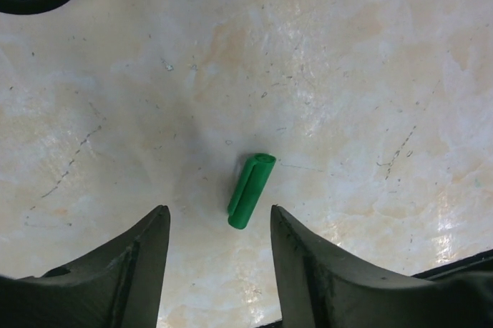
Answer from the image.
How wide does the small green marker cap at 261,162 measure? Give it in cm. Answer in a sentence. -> The physical width of the small green marker cap at 261,162 comes out to 1.3 cm.
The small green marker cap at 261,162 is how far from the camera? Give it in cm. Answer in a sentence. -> Looking through the camera, the small green marker cap at 261,162 is about 15.5 cm away.
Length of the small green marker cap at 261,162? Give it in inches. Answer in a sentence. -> The object referred to as the small green marker cap at 261,162 is roughly 1.7 in long.
